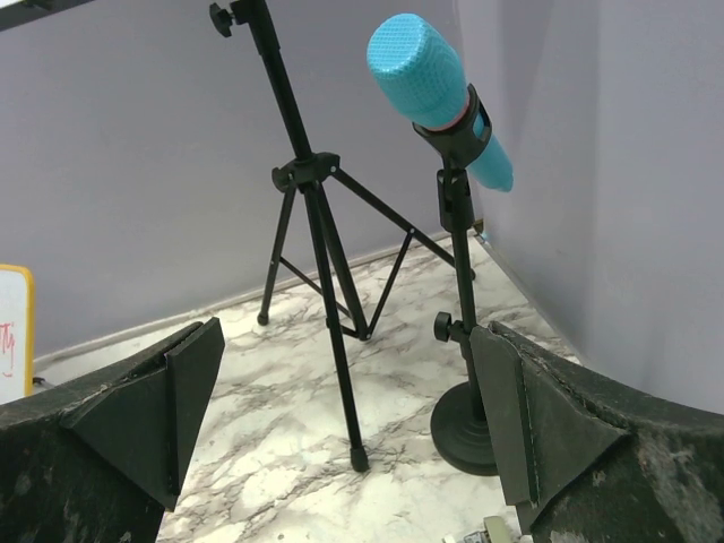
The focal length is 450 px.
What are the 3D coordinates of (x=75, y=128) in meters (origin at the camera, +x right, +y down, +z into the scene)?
(-0.406, -0.205, 0.613)

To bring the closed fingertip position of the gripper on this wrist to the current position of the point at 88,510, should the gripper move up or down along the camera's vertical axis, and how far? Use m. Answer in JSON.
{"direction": "down", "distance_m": 0.023}

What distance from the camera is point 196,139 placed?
0.656m

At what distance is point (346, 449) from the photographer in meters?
0.500

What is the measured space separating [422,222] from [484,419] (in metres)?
0.433

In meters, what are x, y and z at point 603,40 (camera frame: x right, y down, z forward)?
(0.201, -0.198, 0.370)

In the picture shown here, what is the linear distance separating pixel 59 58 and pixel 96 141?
110 mm

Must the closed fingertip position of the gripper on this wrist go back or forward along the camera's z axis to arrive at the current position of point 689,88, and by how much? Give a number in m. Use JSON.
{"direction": "forward", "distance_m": 0.155}

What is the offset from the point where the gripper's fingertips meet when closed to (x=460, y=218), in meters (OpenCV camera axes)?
(0.074, -0.059, 0.167)

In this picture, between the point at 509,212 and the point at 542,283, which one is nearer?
the point at 542,283

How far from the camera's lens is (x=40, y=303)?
2.477 feet

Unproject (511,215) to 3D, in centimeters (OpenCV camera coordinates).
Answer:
(22.8, -9.2, 68.9)

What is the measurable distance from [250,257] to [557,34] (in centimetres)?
56.9

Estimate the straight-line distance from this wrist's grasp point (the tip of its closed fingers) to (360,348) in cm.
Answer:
48.5

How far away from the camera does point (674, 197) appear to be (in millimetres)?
347

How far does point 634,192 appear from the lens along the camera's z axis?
1.286ft

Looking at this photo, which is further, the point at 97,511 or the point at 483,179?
the point at 483,179

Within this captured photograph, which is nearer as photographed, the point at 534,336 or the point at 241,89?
the point at 534,336

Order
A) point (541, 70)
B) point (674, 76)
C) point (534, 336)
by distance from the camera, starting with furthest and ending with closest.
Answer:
point (534, 336), point (541, 70), point (674, 76)

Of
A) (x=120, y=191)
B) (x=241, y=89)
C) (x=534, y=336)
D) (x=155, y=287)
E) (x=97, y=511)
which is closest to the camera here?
(x=97, y=511)

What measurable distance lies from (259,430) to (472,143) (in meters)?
0.432

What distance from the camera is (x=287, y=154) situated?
697 millimetres

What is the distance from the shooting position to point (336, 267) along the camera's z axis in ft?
1.786

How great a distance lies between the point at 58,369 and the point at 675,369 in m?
0.902

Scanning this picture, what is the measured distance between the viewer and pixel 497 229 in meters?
0.770

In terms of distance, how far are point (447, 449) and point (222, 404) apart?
1.034 ft

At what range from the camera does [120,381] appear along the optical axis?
0.303ft
